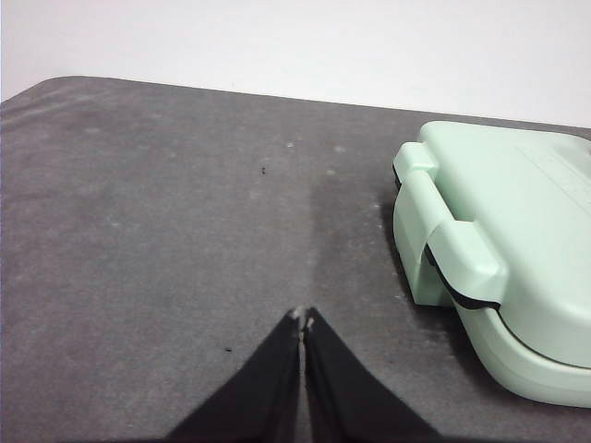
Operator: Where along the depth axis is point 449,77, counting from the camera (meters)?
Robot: ~0.683 meters.
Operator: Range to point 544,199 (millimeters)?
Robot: ~271 millimeters.
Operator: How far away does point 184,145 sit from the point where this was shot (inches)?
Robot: ~19.3 inches.
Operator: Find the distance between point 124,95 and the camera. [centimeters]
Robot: ~61.6 centimeters.
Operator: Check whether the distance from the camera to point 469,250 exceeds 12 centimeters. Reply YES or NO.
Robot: YES.
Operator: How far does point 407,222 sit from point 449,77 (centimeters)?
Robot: ~46.7 centimeters.
